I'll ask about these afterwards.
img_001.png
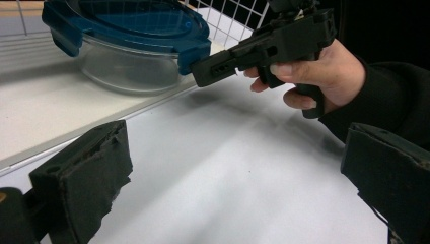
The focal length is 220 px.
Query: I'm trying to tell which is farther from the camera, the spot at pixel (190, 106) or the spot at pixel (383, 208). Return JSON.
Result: {"result": "spot at pixel (190, 106)"}
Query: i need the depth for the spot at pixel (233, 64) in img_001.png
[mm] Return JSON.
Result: {"result_mm": 208}
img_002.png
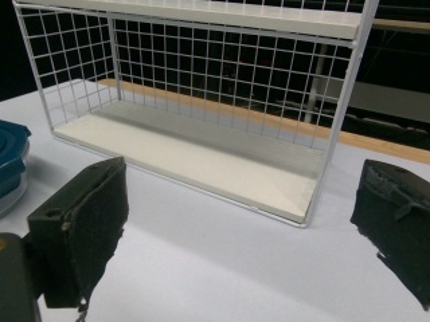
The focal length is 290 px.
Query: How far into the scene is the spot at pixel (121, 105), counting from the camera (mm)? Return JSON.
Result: {"result_mm": 546}
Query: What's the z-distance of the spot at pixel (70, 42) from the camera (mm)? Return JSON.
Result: {"result_mm": 852}
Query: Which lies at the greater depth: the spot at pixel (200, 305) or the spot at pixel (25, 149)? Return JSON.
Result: {"result": "spot at pixel (25, 149)"}
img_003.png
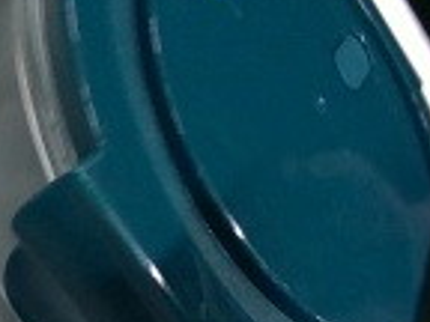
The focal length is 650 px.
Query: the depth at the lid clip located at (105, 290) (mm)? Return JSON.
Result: {"result_mm": 102}
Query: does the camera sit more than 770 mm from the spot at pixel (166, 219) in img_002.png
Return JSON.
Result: {"result": false}
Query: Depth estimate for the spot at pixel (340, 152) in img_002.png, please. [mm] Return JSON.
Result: {"result_mm": 460}
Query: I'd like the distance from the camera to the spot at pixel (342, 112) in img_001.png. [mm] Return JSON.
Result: {"result_mm": 238}
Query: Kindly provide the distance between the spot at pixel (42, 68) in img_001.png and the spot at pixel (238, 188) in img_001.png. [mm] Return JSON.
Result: {"result_mm": 228}
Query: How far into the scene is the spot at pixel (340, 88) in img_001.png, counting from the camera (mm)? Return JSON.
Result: {"result_mm": 219}
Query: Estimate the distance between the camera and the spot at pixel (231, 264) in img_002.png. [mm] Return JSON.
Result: {"result_mm": 271}
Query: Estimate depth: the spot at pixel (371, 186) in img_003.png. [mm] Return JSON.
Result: {"result_mm": 166}
